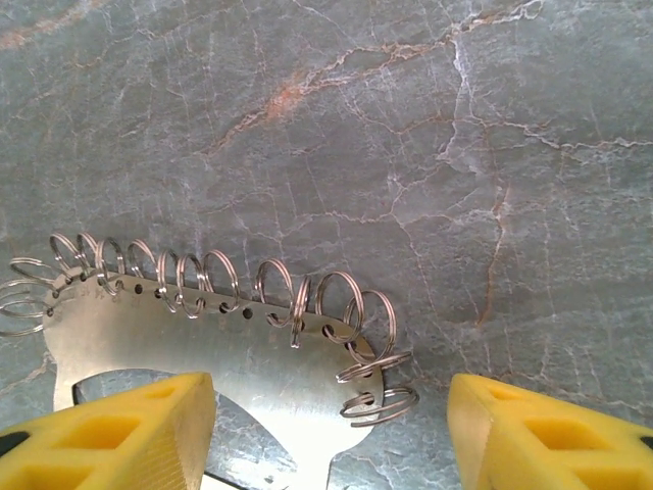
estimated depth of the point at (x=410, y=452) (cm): 12.0
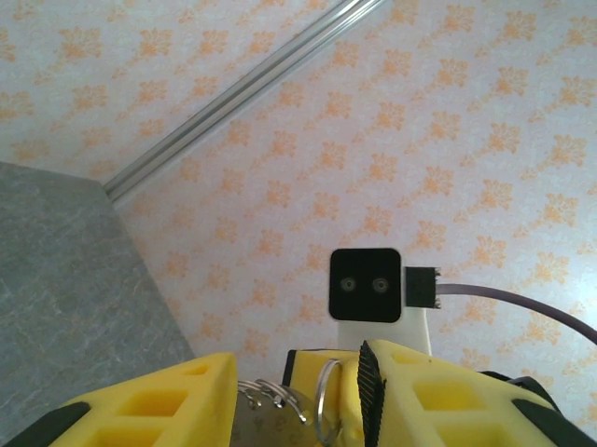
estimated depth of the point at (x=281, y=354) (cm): 67.1
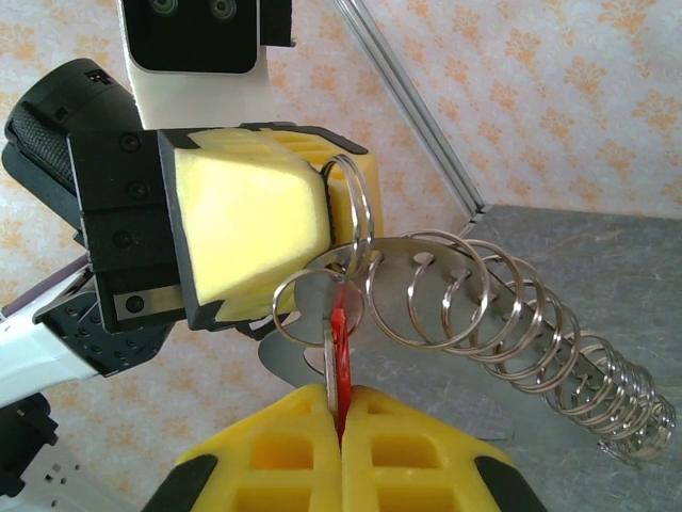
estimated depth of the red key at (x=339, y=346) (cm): 8.7
